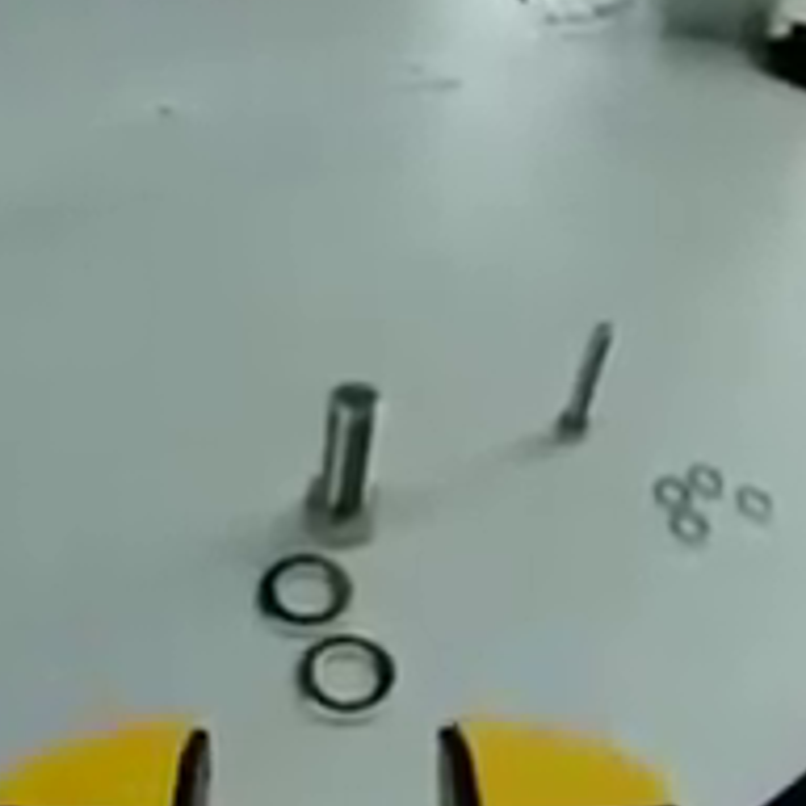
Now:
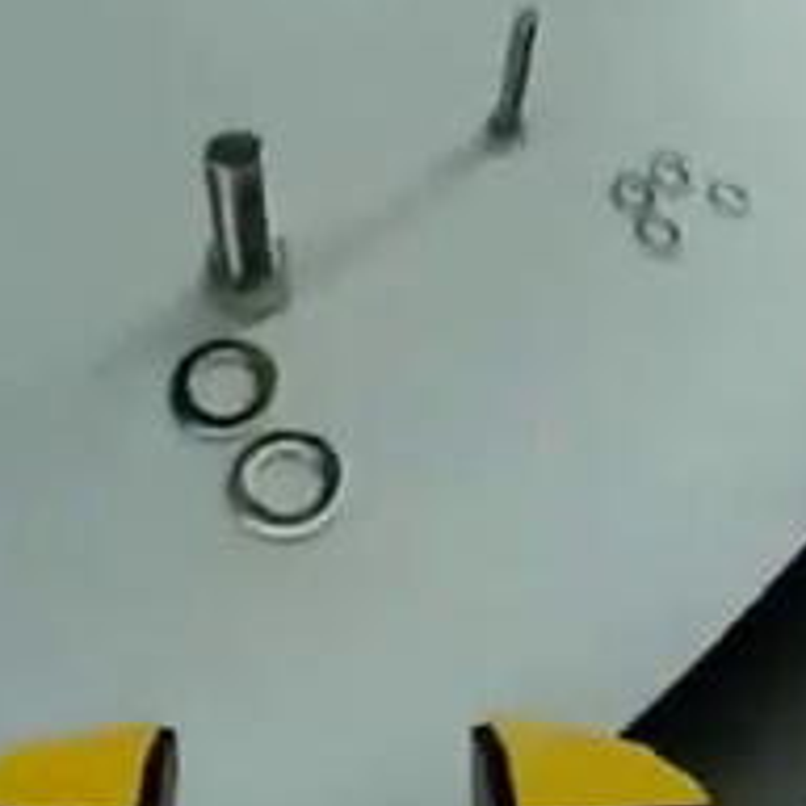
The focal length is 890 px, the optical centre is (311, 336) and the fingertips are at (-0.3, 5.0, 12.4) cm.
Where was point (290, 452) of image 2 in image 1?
[353, 654]
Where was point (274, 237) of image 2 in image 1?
[369, 481]
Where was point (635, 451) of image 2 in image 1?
[648, 697]
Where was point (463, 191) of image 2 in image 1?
[532, 469]
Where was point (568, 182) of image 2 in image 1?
[619, 476]
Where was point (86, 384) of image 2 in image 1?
[180, 571]
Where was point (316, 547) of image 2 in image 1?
[364, 733]
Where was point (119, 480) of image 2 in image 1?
[198, 650]
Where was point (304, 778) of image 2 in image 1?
out of view
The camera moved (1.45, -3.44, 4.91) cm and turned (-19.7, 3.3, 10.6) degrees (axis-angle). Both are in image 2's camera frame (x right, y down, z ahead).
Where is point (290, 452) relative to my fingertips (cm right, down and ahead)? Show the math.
Same point in image 1: (353, 654)
Lens distortion: too large to triangulate
Estimated depth ≈ 28.2 cm
Right of the camera = (x − centre x) × depth ÷ focal length = (290 − 311) × 28.2 ÷ 890 = -0.7 cm
Down from the camera = (y − centre y) × depth ÷ focal length = (452 − 336) × 28.2 ÷ 890 = 3.7 cm
Offset = (right, down, depth) − fingertips = (-0.7, 3.7, 28.2) − (-0.3, 5.0, 12.4) = (-0.4, -1.3, 15.8) cm
Between the fingers? no
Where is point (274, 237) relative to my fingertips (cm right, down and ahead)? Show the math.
Same point in image 1: (369, 481)
Lens distortion: small
Corrected for the turn = (369, 481) rotated by (19.7, -3.3, -10.6) degrees = (315, 165)
Disparity in y = 165 − 237 = -72 px
Pixels from centre = 165 − 336 = -171 px
Depth = (focal length × move down − pixels from centre × move ahead) ÷ disparity = (890 × (-3.44) − (-171) × 4.91) ÷ (-72) = (-3061.6 − (-839.61)) ÷ (-72) = -2221.99 ÷ (-72) = 30.9 cm
Right of the camera = (x − centre x) × depth ÷ focal length = (274 − 311) × 30.9 ÷ 890 = -1.3 cm
Down from the camera = (y − centre y) × depth ÷ focal length = (237 − 336) × 30.9 ÷ 890 = -3.4 cm
Offset = (right, down, depth) − fingertips = (-1.3, -3.4, 30.9) − (-0.3, 5.0, 12.4) = (-1.0, -8.4, 18.5) cm
Between the fingers? no
